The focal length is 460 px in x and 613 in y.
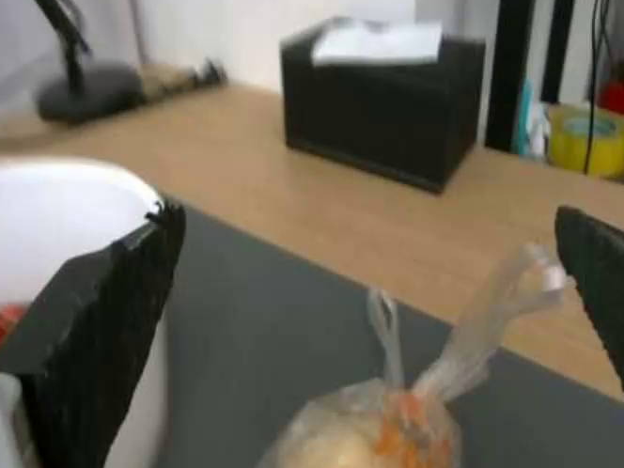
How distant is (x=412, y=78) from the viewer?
17.01 inches

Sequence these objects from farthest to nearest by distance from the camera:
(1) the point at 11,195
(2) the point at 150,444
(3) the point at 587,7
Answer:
1. (3) the point at 587,7
2. (1) the point at 11,195
3. (2) the point at 150,444

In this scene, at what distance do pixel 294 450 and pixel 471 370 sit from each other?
0.089 m

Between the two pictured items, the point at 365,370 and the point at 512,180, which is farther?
the point at 512,180

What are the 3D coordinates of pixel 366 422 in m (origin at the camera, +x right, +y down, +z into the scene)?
(0.024, 0.062, 0.200)

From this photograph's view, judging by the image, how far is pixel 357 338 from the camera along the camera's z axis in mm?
324

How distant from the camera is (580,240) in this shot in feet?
0.368

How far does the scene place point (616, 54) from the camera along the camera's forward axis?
86.29 inches

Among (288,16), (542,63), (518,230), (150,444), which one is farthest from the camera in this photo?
(542,63)

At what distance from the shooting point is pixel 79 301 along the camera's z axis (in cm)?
8.4

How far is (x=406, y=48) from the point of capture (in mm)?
452

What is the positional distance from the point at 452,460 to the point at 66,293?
0.182 m

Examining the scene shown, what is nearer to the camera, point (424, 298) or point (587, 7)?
point (424, 298)

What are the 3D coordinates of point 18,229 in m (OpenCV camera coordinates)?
(-0.204, -0.002, 0.331)

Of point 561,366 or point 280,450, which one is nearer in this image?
point 280,450

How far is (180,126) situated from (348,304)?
0.368 meters

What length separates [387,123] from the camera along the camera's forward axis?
1.524 feet

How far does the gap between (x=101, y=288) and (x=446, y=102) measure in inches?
15.37

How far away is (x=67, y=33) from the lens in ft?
2.161

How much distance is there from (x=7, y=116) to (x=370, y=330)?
24.03 inches

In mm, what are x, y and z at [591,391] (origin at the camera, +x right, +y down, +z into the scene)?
(176, 74, 277)

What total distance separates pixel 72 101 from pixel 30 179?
361mm

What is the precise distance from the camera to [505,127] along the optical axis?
655mm
